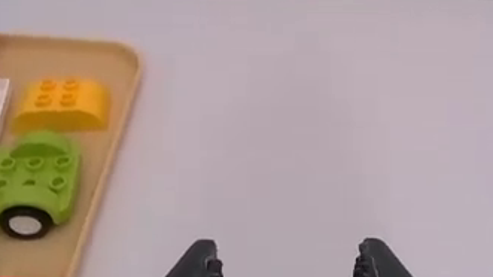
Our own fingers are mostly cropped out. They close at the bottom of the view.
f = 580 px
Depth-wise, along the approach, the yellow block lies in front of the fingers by twenty-seven centimetres.
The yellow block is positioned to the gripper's left.
